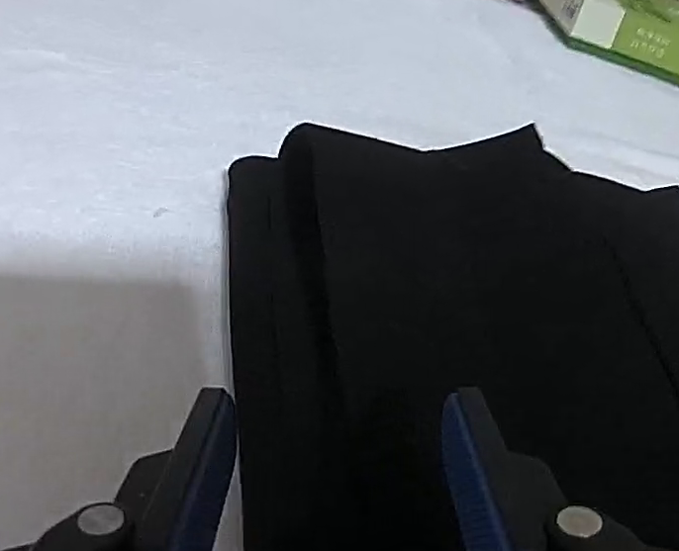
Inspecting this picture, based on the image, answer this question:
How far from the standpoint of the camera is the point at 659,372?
0.602ft

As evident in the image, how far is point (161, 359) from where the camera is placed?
0.530 feet

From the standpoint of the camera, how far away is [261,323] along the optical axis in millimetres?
170

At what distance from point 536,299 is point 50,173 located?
17.5 cm

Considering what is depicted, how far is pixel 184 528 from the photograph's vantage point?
78 millimetres

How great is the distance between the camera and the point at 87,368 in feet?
0.505

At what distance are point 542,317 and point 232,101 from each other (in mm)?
159

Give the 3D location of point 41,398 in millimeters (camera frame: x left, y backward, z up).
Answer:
(78, -144, -33)

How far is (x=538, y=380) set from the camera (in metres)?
0.173

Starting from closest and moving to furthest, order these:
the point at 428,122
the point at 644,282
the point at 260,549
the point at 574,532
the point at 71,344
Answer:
1. the point at 574,532
2. the point at 260,549
3. the point at 71,344
4. the point at 644,282
5. the point at 428,122

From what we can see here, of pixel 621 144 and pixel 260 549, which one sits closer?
pixel 260 549

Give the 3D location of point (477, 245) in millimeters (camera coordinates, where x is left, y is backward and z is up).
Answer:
(-47, -205, 10)

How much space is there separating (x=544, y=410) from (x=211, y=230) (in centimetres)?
12.0

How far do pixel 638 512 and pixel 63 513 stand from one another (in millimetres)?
152

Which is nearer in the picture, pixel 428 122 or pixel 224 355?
pixel 224 355

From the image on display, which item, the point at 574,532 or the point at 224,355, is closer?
the point at 574,532

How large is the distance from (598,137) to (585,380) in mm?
190

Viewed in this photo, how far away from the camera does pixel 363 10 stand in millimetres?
358

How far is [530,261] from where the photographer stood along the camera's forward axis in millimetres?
205

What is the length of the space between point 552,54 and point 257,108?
24.1cm

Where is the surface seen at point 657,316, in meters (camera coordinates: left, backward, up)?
(-0.116, -0.200, -0.016)

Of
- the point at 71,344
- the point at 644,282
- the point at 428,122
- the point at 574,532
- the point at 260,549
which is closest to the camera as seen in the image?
the point at 574,532

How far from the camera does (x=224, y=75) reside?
0.878ft
